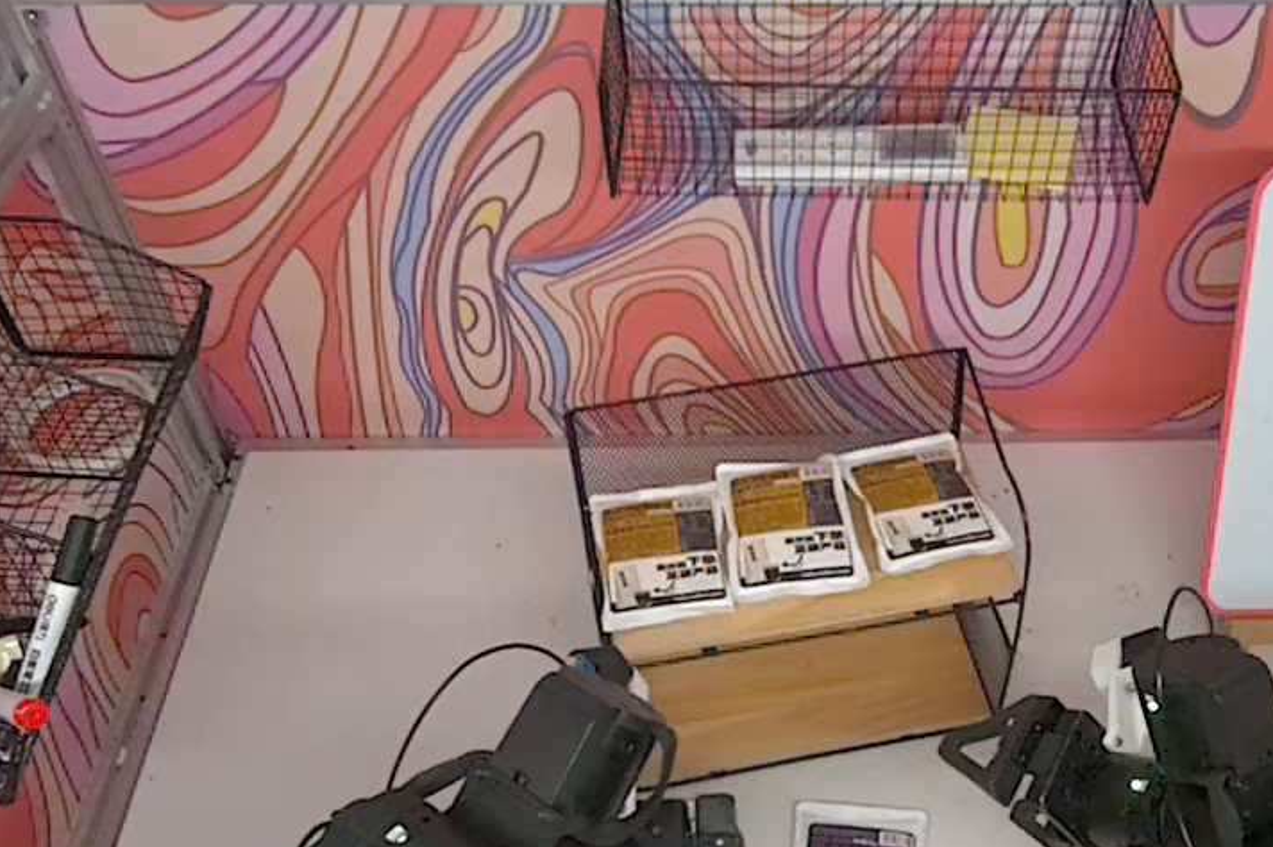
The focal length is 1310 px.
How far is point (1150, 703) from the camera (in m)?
0.661
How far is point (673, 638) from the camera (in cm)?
89.6
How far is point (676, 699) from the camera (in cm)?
103.6
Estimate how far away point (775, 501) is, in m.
0.935
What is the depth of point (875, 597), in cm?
90.6
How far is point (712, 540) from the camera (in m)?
0.920
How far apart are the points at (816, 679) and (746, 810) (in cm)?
12.2
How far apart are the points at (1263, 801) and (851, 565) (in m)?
0.343
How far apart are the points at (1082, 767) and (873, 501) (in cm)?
27.0
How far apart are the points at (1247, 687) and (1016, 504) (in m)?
0.259
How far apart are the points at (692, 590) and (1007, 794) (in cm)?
26.7
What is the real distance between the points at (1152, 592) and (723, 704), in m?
0.385
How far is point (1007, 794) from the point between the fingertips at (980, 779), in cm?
9.0
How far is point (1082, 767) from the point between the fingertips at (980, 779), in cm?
10.3
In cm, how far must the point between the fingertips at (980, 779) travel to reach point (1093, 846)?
10.6
